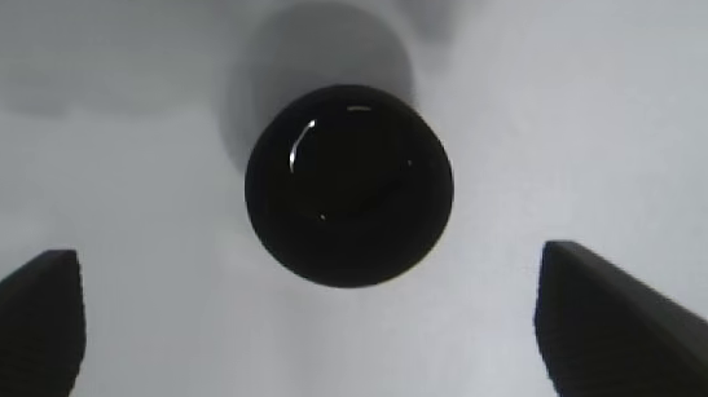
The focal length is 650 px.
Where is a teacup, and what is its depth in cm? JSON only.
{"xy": [348, 185], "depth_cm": 17.4}
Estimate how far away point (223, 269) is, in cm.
19.4
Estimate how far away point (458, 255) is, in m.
0.191
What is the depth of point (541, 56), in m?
0.176
